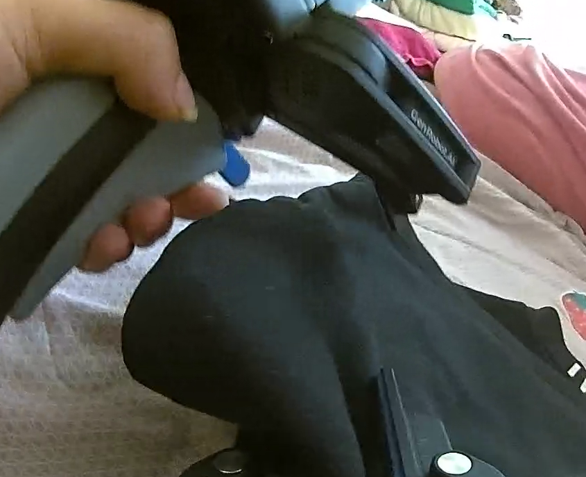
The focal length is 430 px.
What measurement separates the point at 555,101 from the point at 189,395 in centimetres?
51.5

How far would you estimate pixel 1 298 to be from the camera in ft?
0.27

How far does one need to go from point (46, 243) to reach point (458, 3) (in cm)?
191.3

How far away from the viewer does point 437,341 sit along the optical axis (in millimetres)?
186

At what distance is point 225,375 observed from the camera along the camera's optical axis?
9.5 cm

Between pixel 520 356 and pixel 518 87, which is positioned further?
pixel 518 87

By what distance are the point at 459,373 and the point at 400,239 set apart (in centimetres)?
8.8

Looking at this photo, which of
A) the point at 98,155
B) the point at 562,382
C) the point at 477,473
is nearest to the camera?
the point at 477,473

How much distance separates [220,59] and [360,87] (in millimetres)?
39

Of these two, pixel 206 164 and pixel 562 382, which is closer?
pixel 206 164

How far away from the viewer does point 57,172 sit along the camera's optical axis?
88 mm

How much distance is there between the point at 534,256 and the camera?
0.36 metres

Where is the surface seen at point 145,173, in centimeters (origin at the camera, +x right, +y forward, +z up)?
(-4.2, 11.5, 1.9)

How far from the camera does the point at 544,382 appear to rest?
0.643 ft

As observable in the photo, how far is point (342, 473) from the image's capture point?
8.8 cm

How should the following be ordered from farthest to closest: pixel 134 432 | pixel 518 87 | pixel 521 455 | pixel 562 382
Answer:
pixel 518 87, pixel 562 382, pixel 521 455, pixel 134 432

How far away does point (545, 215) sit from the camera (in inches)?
17.62

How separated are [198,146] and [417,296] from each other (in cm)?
13.2

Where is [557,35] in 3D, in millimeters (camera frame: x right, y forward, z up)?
(1551, 2016, 1288)

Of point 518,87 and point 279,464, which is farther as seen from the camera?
point 518,87

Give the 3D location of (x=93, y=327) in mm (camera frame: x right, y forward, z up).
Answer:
(-80, 154, -33)

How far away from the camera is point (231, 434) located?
14.2 cm
